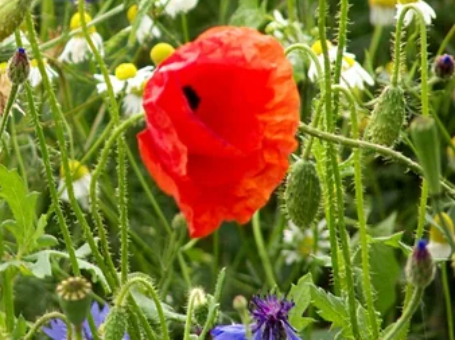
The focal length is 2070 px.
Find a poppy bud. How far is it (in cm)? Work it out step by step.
Pixel: (428, 151)
Edge pixels: (420, 117), (436, 194)
Apparent size = √((436 − 420)² + (194 − 117)²) = 79 px
Real size ≈ 2.0 cm
Distance = focal length × real size ÷ apparent size = 2070 × 2.0 ÷ 79 = 52.4 cm
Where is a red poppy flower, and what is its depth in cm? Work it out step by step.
Pixel: (220, 124)
Edge pixels: (201, 234), (238, 27)
Apparent size = √((238 − 201)² + (234 − 27)²) = 210 px
Real size ≈ 5.6 cm
Distance = focal length × real size ÷ apparent size = 2070 × 5.6 ÷ 210 = 55.2 cm
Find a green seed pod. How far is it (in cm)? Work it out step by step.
Pixel: (303, 194)
Edge pixels: (302, 227), (304, 160)
Apparent size = √((304 − 302)² + (227 − 160)²) = 67 px
Real size ≈ 2.0 cm
Distance = focal length × real size ÷ apparent size = 2070 × 2.0 ÷ 67 = 61.8 cm
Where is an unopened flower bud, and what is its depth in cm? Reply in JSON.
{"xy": [2, 18], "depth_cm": 57.8}
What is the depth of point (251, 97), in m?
0.55
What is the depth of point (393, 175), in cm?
95.6
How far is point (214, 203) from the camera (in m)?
0.56
